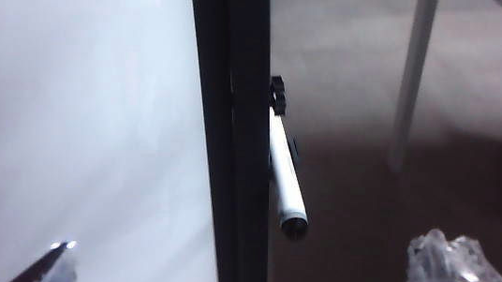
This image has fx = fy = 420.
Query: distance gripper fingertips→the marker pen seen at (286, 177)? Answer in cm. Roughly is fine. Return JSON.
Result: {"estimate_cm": 17}
